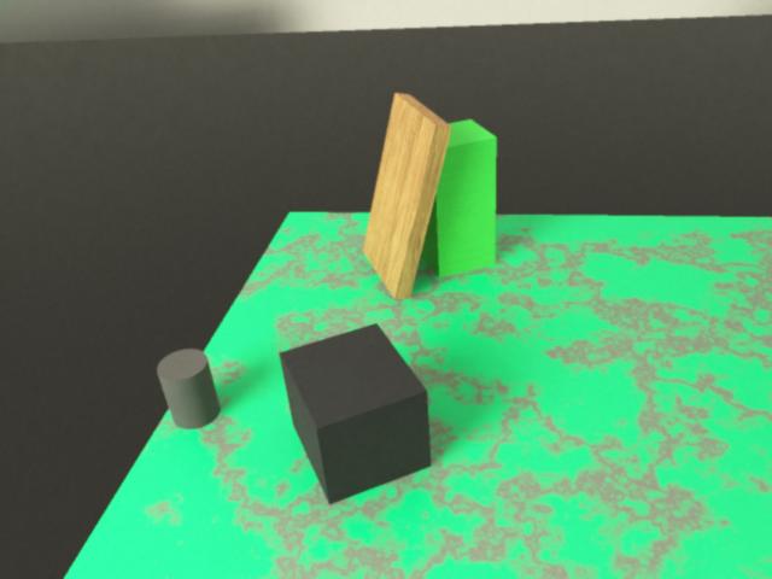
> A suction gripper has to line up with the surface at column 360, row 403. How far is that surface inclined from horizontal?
0°
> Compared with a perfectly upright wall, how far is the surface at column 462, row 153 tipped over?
0°
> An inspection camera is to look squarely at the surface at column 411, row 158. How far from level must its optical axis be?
17°
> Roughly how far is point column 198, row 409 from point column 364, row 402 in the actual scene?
17.0 cm
